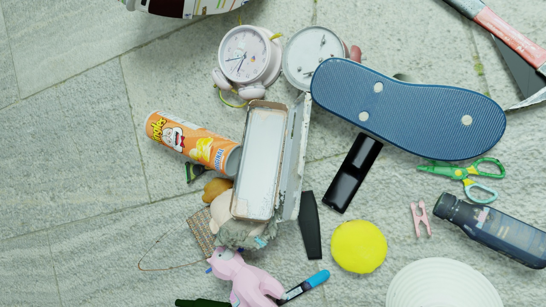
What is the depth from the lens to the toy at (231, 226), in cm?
71.6
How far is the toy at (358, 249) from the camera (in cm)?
65.7
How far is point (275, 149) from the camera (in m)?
0.600
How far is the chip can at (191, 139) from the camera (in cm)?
75.0
